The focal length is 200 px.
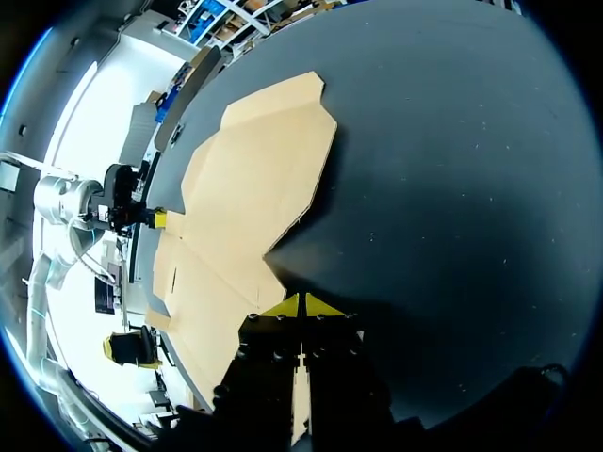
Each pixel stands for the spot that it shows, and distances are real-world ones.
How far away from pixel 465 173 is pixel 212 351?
265 mm

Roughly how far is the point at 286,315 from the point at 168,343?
354 mm

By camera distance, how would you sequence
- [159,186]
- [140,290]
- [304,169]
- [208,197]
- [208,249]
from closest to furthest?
1. [304,169]
2. [208,249]
3. [208,197]
4. [159,186]
5. [140,290]

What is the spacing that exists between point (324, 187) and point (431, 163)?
0.070 m

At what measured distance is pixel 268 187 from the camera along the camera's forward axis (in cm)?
15.8

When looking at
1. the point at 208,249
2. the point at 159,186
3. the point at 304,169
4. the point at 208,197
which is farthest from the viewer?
the point at 159,186

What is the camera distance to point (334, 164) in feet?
0.420

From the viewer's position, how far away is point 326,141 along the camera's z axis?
121mm

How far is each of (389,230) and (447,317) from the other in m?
0.056

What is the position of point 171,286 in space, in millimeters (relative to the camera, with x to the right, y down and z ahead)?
(-221, 101, 267)

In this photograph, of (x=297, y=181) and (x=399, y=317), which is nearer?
(x=399, y=317)

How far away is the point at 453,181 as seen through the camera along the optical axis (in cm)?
8.1

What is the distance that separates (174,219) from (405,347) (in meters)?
0.329

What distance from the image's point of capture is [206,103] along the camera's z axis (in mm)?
396

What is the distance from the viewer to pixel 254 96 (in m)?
0.214

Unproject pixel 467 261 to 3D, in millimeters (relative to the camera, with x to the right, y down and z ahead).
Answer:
(79, 17, 70)

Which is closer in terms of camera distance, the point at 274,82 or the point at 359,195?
the point at 359,195

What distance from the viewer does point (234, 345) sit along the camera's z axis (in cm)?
15.0

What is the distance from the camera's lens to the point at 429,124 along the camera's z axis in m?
0.092

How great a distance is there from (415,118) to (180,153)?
0.505m

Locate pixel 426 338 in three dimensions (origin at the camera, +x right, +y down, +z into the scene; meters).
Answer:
(0.061, 0.056, 0.073)

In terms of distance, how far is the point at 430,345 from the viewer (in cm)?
7.1

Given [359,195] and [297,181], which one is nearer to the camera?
[359,195]
